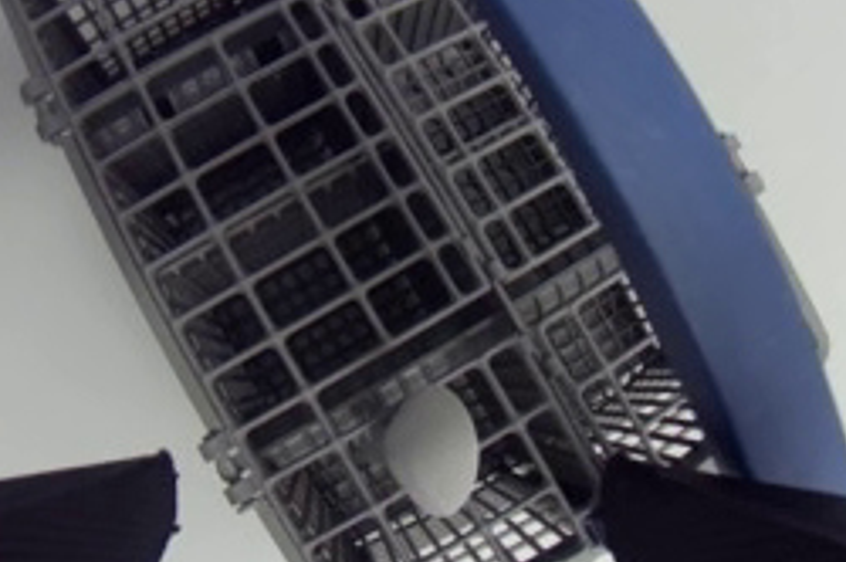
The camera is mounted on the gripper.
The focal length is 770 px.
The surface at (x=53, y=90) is five inches above the tabletop.
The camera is twelve inches above the tabletop.
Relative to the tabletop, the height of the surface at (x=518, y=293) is five inches.
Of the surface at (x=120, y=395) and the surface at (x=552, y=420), the surface at (x=552, y=420) is higher.
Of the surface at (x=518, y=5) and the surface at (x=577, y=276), the surface at (x=577, y=276) is lower.
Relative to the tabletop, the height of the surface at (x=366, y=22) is five inches.
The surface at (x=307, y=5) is five inches above the tabletop.
